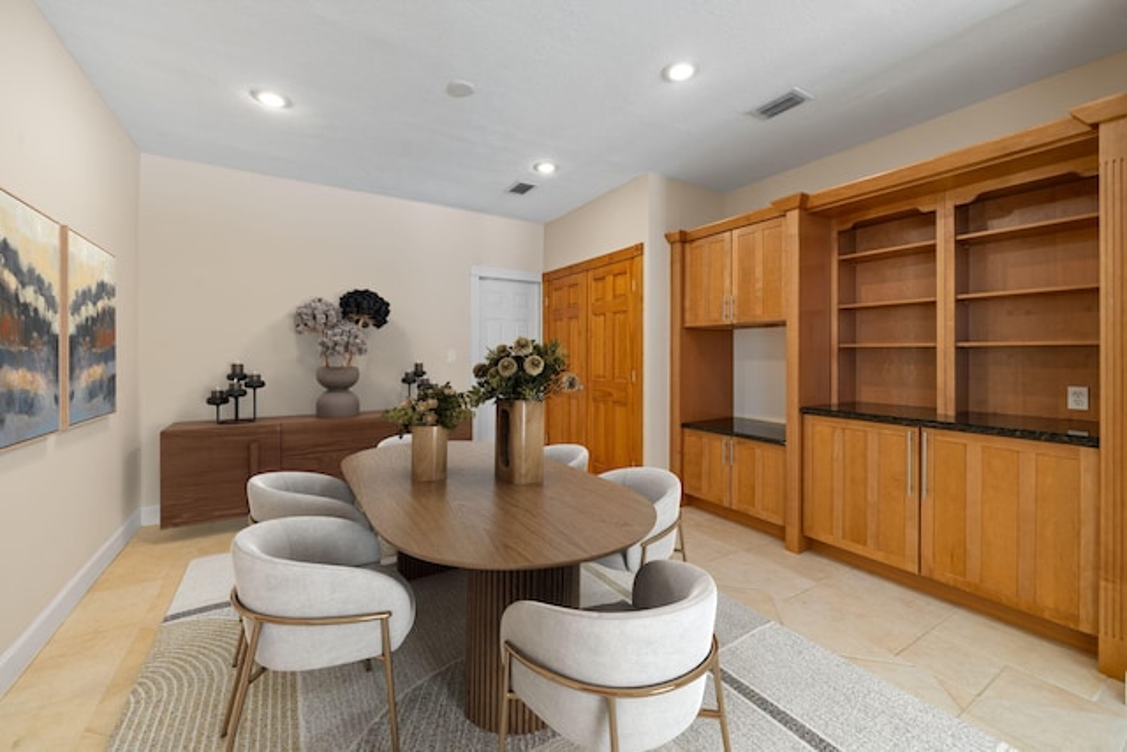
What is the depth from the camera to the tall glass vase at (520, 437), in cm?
199.0
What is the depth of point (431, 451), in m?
2.023
